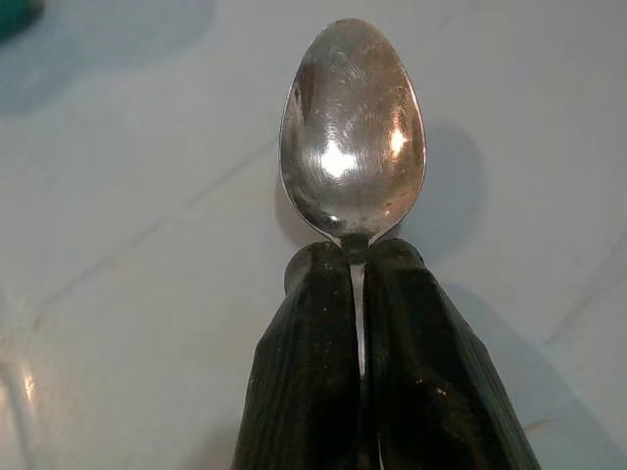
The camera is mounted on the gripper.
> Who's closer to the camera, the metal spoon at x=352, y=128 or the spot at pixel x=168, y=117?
the metal spoon at x=352, y=128
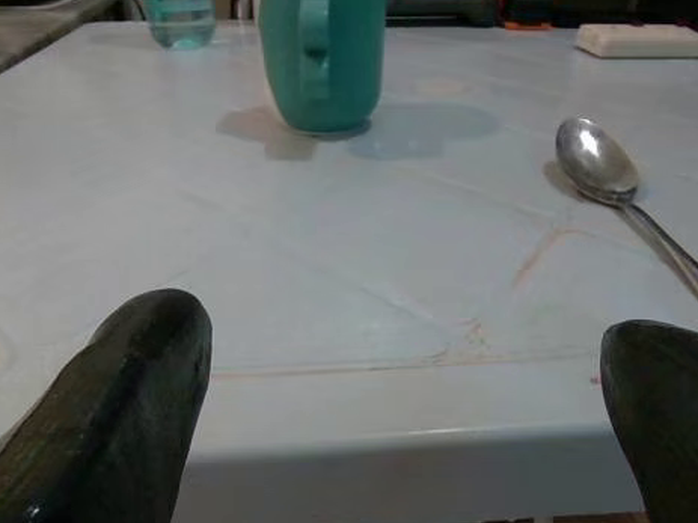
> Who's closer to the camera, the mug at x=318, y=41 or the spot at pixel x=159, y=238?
the spot at pixel x=159, y=238
